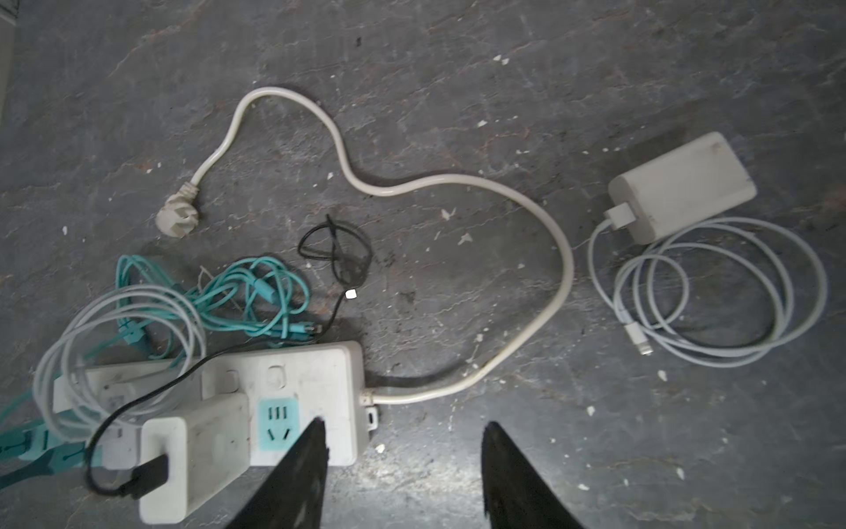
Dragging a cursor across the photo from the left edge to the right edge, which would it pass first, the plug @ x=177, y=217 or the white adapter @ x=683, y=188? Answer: The plug
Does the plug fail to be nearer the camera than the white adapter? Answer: Yes
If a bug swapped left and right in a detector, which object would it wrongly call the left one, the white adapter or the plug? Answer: The white adapter
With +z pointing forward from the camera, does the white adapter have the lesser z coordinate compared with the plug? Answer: Yes
